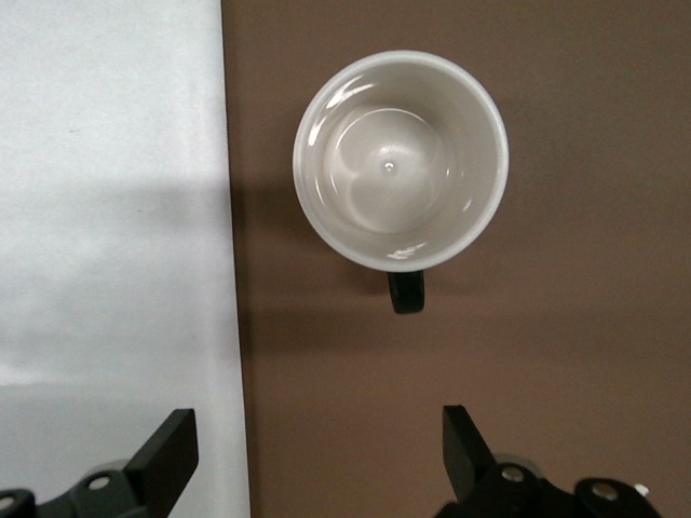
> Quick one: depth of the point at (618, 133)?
about 26.1cm
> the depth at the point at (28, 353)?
about 30.7cm
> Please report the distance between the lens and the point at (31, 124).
about 27.4cm
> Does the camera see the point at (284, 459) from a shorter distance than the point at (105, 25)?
no
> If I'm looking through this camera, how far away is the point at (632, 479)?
about 30.8cm
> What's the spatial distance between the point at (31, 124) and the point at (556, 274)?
about 36.4cm
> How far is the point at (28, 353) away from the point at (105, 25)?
about 23.8cm
